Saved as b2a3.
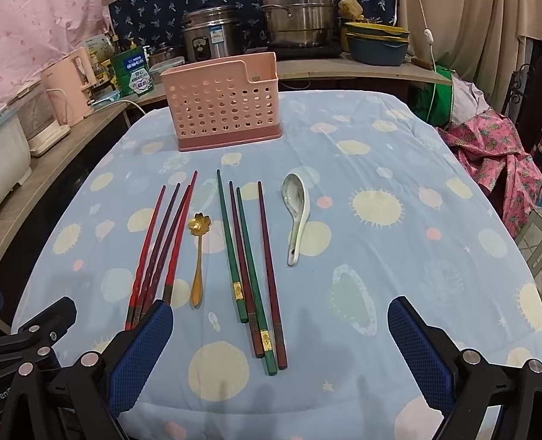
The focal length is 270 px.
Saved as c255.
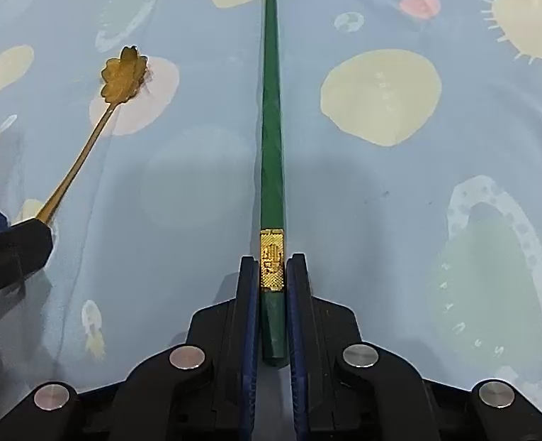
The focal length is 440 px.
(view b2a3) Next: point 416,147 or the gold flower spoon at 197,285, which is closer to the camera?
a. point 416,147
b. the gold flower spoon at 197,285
b. the gold flower spoon at 197,285
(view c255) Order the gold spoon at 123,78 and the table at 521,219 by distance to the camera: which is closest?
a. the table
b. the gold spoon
a. the table
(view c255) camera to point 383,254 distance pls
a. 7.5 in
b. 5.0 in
b. 5.0 in
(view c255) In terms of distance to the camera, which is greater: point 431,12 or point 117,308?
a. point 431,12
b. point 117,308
a. point 431,12
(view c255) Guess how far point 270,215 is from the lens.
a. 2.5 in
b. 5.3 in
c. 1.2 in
b. 5.3 in
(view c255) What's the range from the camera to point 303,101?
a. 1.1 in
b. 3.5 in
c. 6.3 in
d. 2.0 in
c. 6.3 in
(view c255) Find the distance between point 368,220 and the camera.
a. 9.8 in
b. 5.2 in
b. 5.2 in
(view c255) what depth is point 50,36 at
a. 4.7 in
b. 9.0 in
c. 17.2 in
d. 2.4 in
b. 9.0 in
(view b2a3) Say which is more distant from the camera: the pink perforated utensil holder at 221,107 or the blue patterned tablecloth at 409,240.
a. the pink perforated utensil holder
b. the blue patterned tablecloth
a. the pink perforated utensil holder
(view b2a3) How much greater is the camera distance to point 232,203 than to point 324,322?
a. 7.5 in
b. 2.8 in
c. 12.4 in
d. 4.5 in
d. 4.5 in
